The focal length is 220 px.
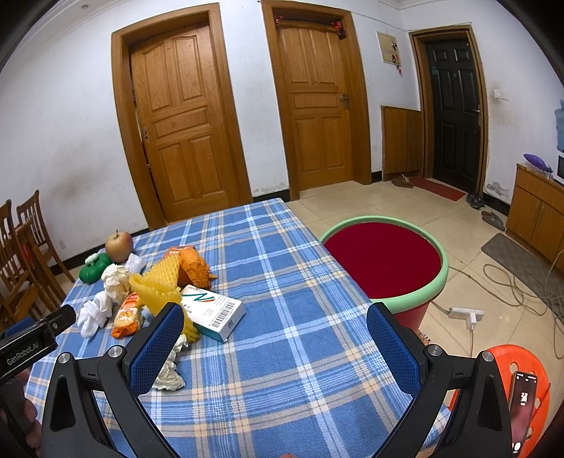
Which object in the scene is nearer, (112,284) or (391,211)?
(112,284)

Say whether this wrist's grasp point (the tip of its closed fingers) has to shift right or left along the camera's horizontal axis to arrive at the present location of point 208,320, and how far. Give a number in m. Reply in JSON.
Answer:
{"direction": "left", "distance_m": 0.075}

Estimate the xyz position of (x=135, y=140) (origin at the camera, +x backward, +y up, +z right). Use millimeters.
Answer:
(-1420, 853, -1206)

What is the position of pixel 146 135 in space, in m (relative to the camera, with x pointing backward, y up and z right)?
(-1.592, 0.987, -1.222)

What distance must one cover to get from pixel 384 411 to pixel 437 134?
10.027 feet

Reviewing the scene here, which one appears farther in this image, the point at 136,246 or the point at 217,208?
the point at 217,208

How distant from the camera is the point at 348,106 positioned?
1949mm

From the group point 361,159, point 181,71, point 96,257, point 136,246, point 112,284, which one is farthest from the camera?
point 361,159

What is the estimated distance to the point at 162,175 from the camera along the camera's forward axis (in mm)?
1821

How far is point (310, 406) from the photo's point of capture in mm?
141

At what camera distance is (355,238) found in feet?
1.45

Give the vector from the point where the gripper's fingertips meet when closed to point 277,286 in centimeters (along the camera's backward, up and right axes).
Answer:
(-14.9, -2.3, -0.1)

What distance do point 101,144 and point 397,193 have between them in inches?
109.87

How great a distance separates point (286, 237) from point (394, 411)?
0.32 meters

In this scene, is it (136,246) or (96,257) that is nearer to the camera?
(96,257)

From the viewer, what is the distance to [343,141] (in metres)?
2.15

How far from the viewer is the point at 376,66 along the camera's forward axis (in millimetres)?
1583

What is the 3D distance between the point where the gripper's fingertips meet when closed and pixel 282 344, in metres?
0.10

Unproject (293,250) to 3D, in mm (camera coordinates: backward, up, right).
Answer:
(-345, -15, 26)

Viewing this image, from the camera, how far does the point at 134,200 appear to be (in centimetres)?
158.0

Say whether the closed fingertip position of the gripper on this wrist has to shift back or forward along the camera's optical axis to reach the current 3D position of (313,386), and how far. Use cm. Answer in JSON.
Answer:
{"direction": "forward", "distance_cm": 2.8}

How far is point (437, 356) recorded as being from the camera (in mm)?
56

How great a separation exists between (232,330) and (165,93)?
2121 millimetres

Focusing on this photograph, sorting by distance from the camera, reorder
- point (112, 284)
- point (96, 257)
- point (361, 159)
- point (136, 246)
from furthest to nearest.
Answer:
point (361, 159), point (136, 246), point (96, 257), point (112, 284)

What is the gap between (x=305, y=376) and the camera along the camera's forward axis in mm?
167

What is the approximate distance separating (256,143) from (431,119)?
7.365ft

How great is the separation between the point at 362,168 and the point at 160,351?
97.17 inches
